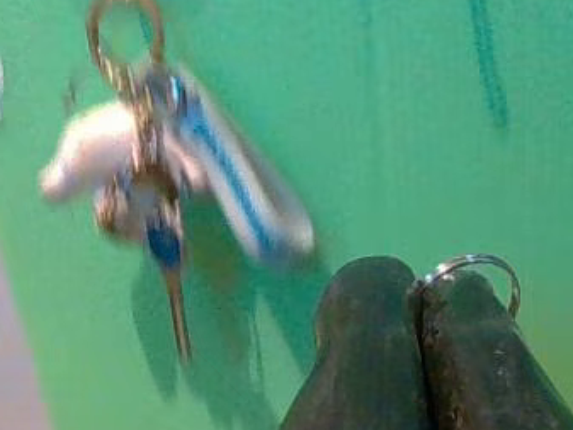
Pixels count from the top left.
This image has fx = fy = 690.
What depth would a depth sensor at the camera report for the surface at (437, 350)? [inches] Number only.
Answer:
2.9
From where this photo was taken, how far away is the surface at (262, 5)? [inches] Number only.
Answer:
7.5
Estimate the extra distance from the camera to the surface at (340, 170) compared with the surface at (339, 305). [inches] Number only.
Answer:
4.4
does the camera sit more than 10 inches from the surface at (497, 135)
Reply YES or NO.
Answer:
NO
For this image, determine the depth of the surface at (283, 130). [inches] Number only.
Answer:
7.9
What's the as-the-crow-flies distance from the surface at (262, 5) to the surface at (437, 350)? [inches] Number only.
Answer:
5.5
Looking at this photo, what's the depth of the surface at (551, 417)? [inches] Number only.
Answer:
2.4
